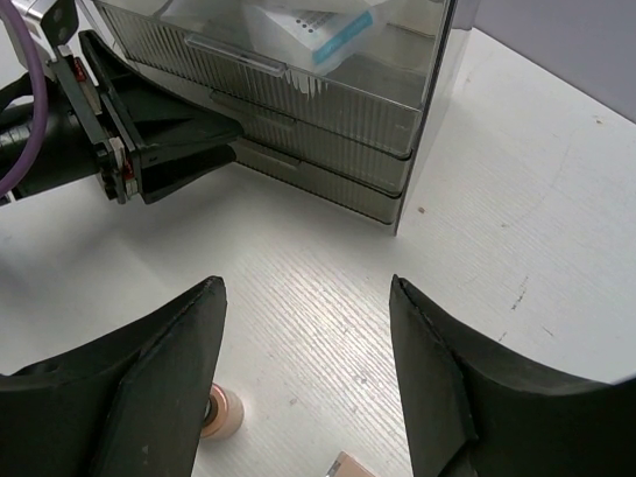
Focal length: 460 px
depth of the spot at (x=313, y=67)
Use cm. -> 30.1 cm
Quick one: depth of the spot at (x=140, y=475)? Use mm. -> 82 mm
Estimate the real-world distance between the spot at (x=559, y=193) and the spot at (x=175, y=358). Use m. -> 0.407 m
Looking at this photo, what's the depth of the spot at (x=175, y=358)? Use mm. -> 100 mm
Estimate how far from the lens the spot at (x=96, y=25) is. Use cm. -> 34.0 cm
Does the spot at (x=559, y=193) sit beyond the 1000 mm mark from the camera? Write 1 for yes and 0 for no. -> 0
